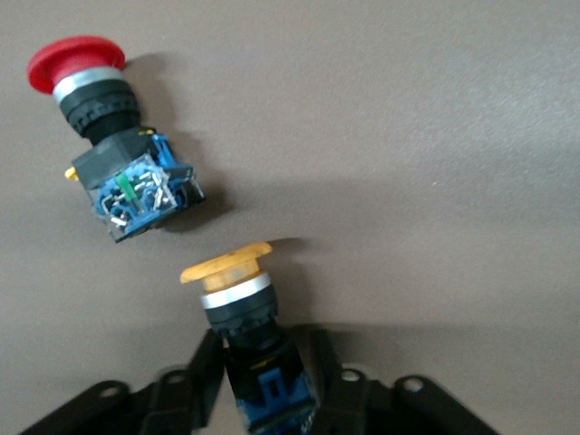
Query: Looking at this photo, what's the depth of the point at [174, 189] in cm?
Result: 14.2 cm or so.
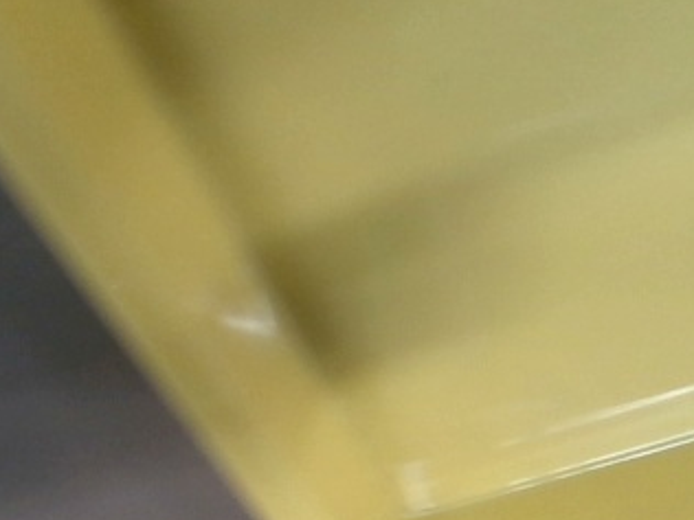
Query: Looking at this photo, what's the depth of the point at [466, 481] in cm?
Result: 26.9 cm or so.
